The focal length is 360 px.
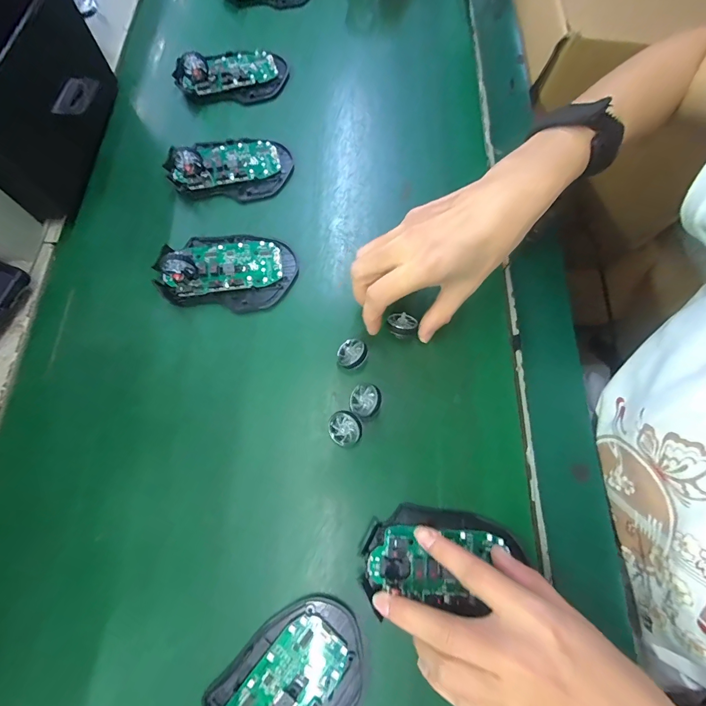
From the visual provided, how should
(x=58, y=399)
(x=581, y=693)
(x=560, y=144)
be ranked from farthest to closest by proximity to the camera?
(x=58, y=399)
(x=560, y=144)
(x=581, y=693)

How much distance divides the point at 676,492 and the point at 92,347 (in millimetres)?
423

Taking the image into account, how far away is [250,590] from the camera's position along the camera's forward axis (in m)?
0.249

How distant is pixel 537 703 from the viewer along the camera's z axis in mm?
184

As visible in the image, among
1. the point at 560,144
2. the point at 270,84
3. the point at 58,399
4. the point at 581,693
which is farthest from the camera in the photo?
the point at 270,84

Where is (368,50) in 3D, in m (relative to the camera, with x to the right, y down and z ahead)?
(0.019, -0.355, 0.424)

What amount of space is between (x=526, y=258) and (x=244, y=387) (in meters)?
0.267

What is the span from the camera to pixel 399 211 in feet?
1.167

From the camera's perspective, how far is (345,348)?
289 millimetres

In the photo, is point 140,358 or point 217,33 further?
point 217,33

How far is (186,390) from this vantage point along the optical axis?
28.3 centimetres

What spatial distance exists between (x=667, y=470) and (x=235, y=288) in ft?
1.089

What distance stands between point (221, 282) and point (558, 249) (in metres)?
0.288

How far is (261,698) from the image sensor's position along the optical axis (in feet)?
0.726

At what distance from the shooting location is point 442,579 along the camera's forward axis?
0.250 meters

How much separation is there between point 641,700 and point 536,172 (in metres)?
0.297

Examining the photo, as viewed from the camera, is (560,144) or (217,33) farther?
(217,33)

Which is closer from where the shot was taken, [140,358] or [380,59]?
[140,358]

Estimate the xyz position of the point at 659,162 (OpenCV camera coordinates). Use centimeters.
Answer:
(41.4, -25.7, 48.8)

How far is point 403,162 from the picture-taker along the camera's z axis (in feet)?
1.244

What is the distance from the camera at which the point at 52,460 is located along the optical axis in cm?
26.3

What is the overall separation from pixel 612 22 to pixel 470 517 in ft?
2.571

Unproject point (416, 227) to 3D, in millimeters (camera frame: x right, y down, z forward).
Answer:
(43, -85, 244)
